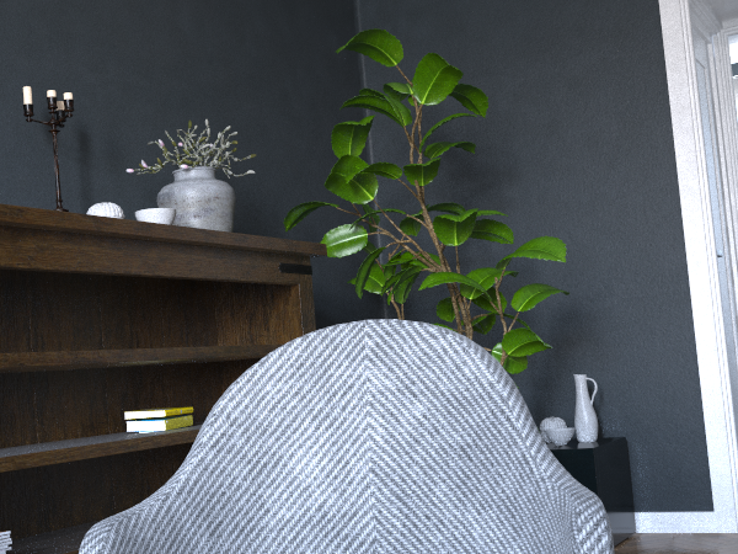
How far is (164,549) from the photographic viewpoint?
1.42m

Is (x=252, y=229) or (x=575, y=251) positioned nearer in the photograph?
(x=252, y=229)

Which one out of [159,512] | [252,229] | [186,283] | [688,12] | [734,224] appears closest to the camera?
[159,512]

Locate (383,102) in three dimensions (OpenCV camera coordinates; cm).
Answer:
(5, -61, 382)

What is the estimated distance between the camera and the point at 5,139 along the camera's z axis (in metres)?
3.03

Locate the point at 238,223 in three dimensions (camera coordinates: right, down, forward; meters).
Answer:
(-0.49, -0.20, 4.04)

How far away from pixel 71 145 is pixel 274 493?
203 centimetres

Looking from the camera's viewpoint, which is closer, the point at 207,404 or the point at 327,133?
the point at 207,404

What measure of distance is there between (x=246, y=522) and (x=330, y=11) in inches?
147

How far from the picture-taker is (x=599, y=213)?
459 cm

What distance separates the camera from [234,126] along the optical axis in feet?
13.4

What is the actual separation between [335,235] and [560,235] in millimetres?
1197

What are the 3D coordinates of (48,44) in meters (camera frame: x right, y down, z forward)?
(-0.96, -0.70, 3.24)

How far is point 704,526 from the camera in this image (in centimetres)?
433

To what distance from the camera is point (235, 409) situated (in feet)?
5.04

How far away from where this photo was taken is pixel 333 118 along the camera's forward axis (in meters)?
4.82

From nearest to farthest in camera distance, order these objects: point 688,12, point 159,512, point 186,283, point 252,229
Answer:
point 159,512 < point 186,283 < point 252,229 < point 688,12

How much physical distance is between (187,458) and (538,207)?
3.39 meters

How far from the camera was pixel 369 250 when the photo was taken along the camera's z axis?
4.08 metres

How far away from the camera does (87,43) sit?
3.40 metres

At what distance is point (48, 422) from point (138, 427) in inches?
10.3

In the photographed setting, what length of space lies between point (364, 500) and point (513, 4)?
3.63 metres

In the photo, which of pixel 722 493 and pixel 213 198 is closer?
pixel 213 198
